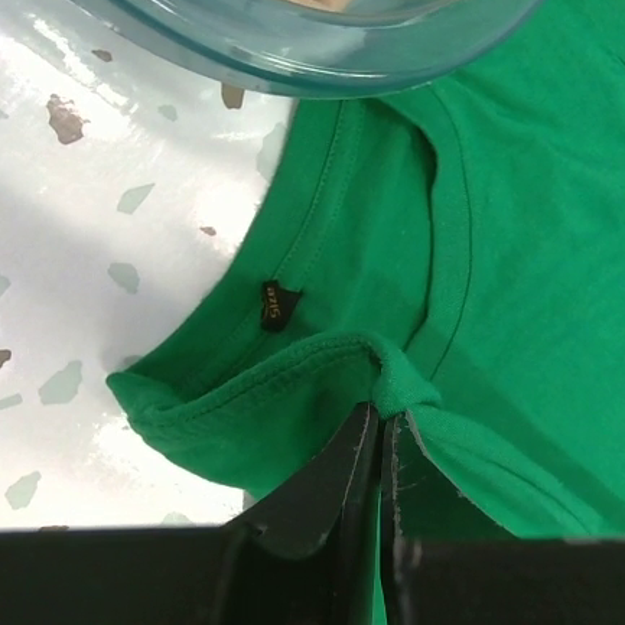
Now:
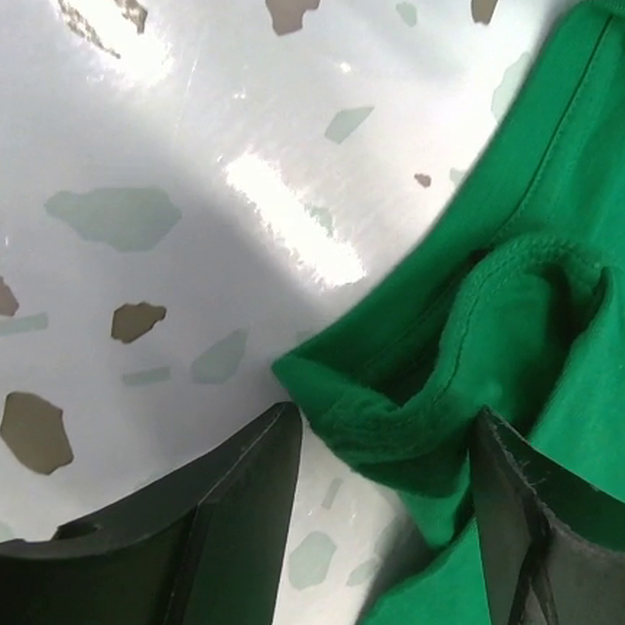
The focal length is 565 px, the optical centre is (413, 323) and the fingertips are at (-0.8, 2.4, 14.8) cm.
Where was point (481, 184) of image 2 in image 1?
[260, 227]
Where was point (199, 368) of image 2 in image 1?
[46, 392]
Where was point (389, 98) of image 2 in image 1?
[166, 175]
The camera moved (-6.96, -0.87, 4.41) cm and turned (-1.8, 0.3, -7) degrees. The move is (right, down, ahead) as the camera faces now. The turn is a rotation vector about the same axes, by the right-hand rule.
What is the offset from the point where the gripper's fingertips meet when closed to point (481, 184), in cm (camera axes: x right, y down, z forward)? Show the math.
Match in image 1: (260, 227)
Lens distortion: small
With the camera's turn undone = (260, 227) rotated by (1.8, -0.3, 7) degrees = (270, 190)
Parallax in x = 270 − 481 = -211 px
Pixels from centre = 270 − 413 = -143 px
Depth = (focal length × move right − pixels from centre × move ahead) ÷ parallax = (565 × (-6.96) − (-143) × 4.41) ÷ (-211) = (-3932.4 − (-630.63)) ÷ (-211) = -3301.77 ÷ (-211) = 15.6 cm
Right of the camera = (x − centre x) × depth ÷ focal length = (481 − 413) × 15.6 ÷ 565 = 1.9 cm
Down from the camera = (y − centre y) × depth ÷ focal length = (184 − 323) × 15.6 ÷ 565 = -3.8 cm
Offset = (right, down, depth) − fingertips = (1.9, -3.8, 15.6) − (-0.8, 2.4, 14.8) = (2.7, -6.2, 0.8) cm
Between the fingers? no
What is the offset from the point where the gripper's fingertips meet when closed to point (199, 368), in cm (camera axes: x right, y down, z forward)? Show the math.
Match in image 1: (46, 392)
Lens distortion: small
With the camera's turn undone = (46, 392) rotated by (1.8, -0.3, 7) degrees = (38, 329)
Parallax in x = 38 − 199 = -161 px
Pixels from centre = 38 − 413 = -375 px
Depth = (focal length × move right − pixels from centre × move ahead) ÷ parallax = (565 × (-6.96) − (-375) × 4.41) ÷ (-161) = (-3932.4 − (-1653.75)) ÷ (-161) = -2278.65 ÷ (-161) = 14.2 cm
Right of the camera = (x − centre x) × depth ÷ focal length = (199 − 413) × 14.2 ÷ 565 = -5.4 cm
Down from the camera = (y − centre y) × depth ÷ focal length = (368 − 323) × 14.2 ÷ 565 = 1.1 cm
Offset = (right, down, depth) − fingertips = (-5.4, 1.1, 14.2) − (-0.8, 2.4, 14.8) = (-4.6, -1.3, -0.6) cm
Between the fingers? maybe
